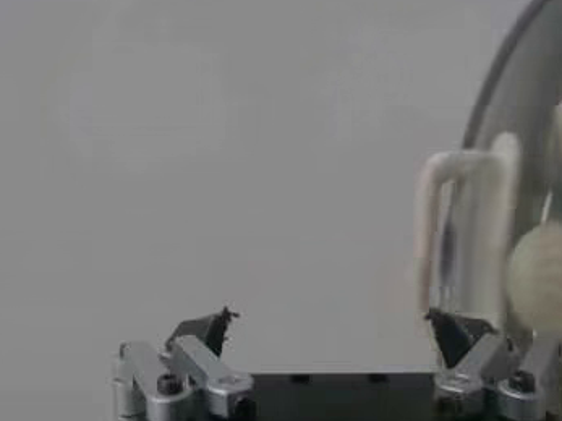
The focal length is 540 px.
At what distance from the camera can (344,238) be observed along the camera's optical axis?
1.928 ft

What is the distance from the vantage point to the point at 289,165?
0.594 meters

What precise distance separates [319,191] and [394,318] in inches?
6.31

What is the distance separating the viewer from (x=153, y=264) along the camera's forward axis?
0.573 m

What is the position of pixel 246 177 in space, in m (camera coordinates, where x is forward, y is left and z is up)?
(0.591, 0.037, 0.036)

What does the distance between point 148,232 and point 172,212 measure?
0.033m

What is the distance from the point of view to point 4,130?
0.574 m

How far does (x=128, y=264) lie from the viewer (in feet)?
1.870

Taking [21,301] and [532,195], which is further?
[21,301]

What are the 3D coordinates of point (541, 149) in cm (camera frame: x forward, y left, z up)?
(34.5, -17.2, 4.0)

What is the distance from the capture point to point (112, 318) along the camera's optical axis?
1.845ft

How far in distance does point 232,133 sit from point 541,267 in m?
0.367

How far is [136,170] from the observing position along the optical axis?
1.909ft

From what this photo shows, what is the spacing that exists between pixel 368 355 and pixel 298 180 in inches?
8.05

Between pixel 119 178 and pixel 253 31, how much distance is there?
0.736 ft

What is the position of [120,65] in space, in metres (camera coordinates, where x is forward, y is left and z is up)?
(0.594, 0.176, 0.160)

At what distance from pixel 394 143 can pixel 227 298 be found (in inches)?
9.95

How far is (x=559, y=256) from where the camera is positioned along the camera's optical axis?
1.054 feet

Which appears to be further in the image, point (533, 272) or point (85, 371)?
point (85, 371)

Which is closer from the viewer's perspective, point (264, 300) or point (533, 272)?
point (533, 272)

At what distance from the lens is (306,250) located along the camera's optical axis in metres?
0.584
